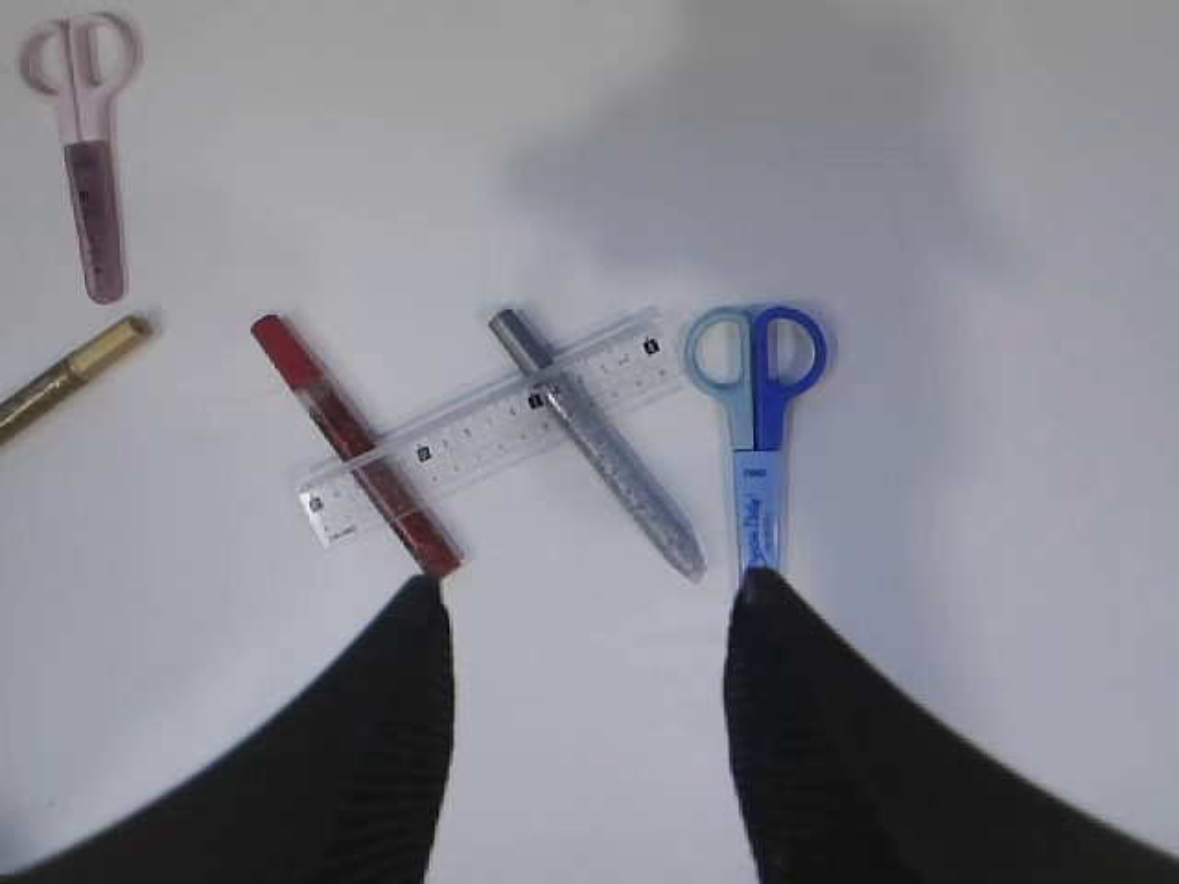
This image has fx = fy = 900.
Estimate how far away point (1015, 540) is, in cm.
34.1
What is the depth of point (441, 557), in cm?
36.7
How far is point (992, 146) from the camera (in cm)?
33.8
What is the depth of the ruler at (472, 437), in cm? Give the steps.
True size ≈ 16.2 cm
Edge pixels: (308, 516), (669, 344)
Size in the image = sqrt((669 - 308)^2 + (516 - 344)^2) = 400 px
Depth = focal length * true size / size in the image = 900 * 16.2 / 400 = 36.5 cm
